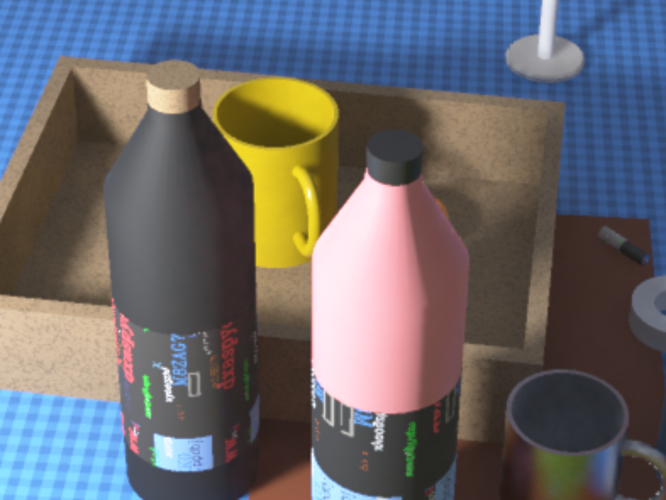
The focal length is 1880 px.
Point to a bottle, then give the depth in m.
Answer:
(387, 377), 1.054 m

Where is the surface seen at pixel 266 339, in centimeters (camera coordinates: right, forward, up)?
(-4.3, 124.2, -5.9)

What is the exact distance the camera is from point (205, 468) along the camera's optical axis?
1196 mm

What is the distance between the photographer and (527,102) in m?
1.450

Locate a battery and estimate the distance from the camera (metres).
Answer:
(624, 246), 1.419 metres

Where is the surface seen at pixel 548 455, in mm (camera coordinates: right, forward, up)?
(131, 1147, -125)

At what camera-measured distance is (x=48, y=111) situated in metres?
1.435

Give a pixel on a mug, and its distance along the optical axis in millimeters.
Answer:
(290,172), 1351 millimeters

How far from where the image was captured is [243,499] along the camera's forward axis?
1.231 m

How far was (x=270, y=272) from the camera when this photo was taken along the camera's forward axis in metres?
1.403

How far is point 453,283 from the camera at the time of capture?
103.5 centimetres

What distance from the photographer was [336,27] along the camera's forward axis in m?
1.667

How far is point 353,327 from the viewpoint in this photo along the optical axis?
1.038 metres

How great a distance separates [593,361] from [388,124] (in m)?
0.265

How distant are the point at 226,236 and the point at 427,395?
0.484 feet
